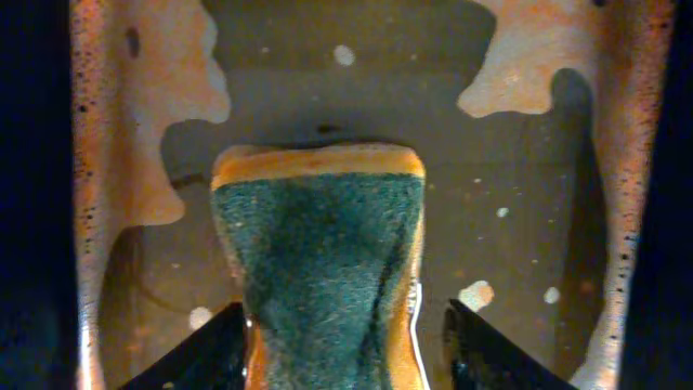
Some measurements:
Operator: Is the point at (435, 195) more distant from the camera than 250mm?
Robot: No.
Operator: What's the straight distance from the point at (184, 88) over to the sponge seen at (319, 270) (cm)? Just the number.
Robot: 7.2
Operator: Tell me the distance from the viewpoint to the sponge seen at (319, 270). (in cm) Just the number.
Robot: 8.6
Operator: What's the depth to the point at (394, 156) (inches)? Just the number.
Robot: 3.6
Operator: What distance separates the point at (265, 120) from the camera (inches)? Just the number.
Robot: 4.3
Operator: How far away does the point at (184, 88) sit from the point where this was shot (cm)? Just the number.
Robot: 10.9
